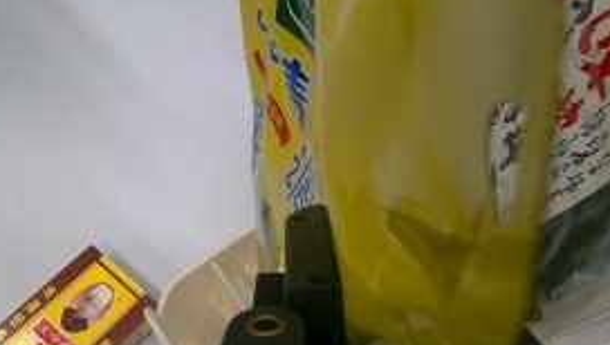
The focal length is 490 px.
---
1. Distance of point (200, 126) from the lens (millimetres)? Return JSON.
{"result_mm": 372}
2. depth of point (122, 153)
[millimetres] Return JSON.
{"result_mm": 354}
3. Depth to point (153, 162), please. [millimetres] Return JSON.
{"result_mm": 352}
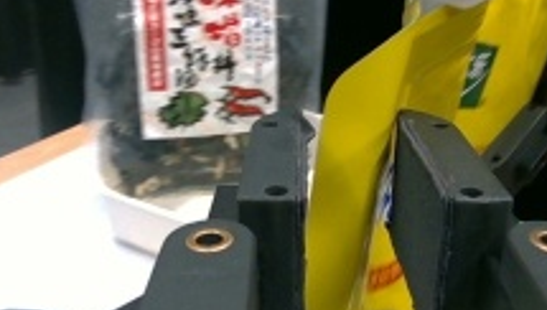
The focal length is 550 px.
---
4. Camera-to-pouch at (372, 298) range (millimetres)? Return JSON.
{"result_mm": 134}
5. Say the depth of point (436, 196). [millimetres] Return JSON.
{"result_mm": 83}
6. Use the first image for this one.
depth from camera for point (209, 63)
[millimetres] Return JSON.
{"result_mm": 406}
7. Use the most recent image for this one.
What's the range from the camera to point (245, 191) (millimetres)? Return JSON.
{"result_mm": 87}
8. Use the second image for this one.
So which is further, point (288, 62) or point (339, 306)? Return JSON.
{"result": "point (288, 62)"}
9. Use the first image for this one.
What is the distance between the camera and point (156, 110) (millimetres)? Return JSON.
{"result_mm": 377}
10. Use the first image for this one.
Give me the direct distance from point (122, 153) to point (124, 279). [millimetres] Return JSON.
{"result_mm": 110}
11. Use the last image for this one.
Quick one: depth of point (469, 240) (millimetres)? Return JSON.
{"result_mm": 80}
